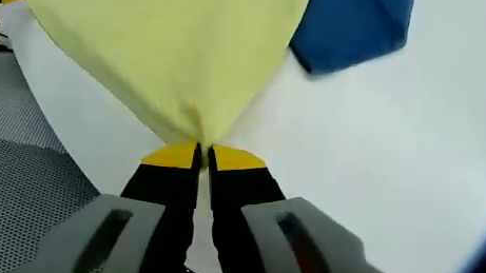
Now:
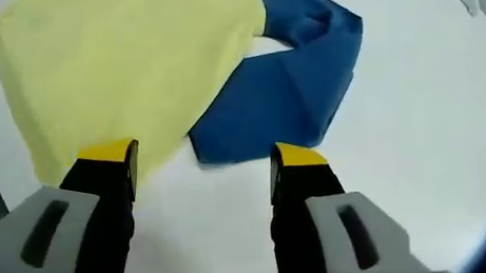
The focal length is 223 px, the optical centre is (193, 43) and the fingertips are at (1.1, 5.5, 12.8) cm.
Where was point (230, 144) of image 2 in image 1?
[333, 50]
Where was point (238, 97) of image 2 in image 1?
[327, 5]
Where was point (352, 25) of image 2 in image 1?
out of view
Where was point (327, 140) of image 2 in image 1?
[410, 38]
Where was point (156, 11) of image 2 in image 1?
out of view
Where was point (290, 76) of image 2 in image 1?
out of view
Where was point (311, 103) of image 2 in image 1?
[390, 6]
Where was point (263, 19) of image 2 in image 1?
out of view
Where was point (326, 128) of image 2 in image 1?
[407, 27]
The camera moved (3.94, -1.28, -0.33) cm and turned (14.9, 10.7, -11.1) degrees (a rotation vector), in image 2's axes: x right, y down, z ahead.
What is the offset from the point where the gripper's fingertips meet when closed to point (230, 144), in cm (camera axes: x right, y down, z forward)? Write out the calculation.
Same point in image 1: (333, 50)
Lens distortion: too large to triangulate
Estimated depth ≈ 14.6 cm
Right of the camera ≈ 2.7 cm
Down from the camera ≈ 7.2 cm
From the fingertips = (right, down, depth) − fingertips = (2.7, 7.2, 14.6) − (1.1, 5.5, 12.8) = (1.6, 1.7, 1.8) cm
Between the fingers? no
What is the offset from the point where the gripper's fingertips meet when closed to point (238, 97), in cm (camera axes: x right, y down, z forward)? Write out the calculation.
Same point in image 1: (327, 5)
Lens distortion: too large to triangulate
Estimated depth ≈ 17.3 cm
Right of the camera ≈ 3.7 cm
Down from the camera ≈ 4.3 cm
From the fingertips = (right, down, depth) − fingertips = (3.7, 4.3, 17.3) − (1.1, 5.5, 12.8) = (2.6, -1.2, 4.5) cm
Between the fingers? no
